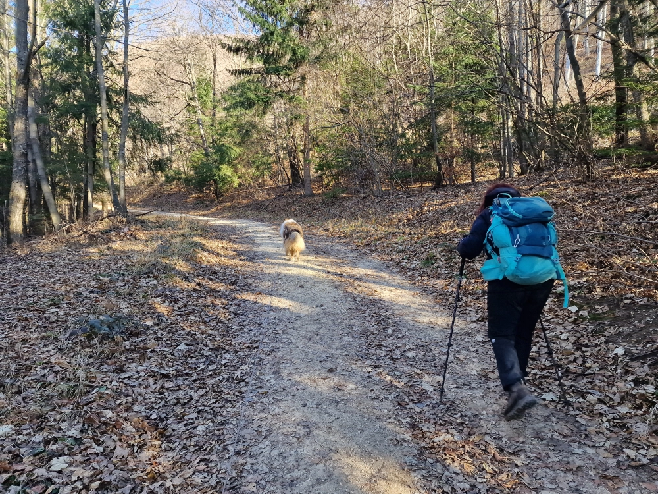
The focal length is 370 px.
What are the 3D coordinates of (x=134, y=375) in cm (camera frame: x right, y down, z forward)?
(-239, 157, 460)

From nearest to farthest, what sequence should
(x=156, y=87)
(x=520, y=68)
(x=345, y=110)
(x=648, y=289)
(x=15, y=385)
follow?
(x=15, y=385) → (x=648, y=289) → (x=520, y=68) → (x=345, y=110) → (x=156, y=87)

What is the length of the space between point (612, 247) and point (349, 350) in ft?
15.1

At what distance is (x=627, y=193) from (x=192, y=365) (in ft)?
29.8

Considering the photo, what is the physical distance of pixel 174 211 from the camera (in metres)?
30.4

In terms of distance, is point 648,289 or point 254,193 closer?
point 648,289

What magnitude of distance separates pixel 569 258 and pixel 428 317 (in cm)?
279

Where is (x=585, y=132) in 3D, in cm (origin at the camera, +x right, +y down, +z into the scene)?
(616, -276, 900)

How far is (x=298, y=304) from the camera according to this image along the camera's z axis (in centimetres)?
720

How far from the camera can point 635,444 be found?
3.13 meters

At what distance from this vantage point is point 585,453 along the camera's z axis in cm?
313

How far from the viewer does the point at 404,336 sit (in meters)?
5.63

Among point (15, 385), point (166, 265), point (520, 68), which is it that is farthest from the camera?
point (520, 68)

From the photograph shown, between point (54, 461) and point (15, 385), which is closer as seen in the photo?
point (54, 461)

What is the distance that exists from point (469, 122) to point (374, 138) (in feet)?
15.0

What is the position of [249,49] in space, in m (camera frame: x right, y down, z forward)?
(-4.45, -11.10, 21.02)

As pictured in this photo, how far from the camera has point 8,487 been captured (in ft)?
8.92

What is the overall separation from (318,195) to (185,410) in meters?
20.5

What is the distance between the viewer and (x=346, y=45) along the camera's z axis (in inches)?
674

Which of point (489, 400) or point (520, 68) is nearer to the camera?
point (489, 400)

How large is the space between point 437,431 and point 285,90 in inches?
837

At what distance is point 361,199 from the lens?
1950 cm

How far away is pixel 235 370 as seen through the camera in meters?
4.98
